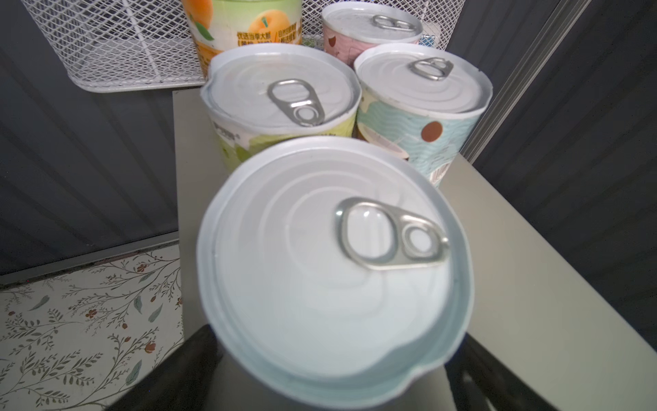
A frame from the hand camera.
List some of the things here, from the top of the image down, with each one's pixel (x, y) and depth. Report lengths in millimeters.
1. orange fruit can: [217, 26]; 129 mm
2. pink can: [350, 28]; 158 mm
3. white wire basket: [102, 46]; 178 mm

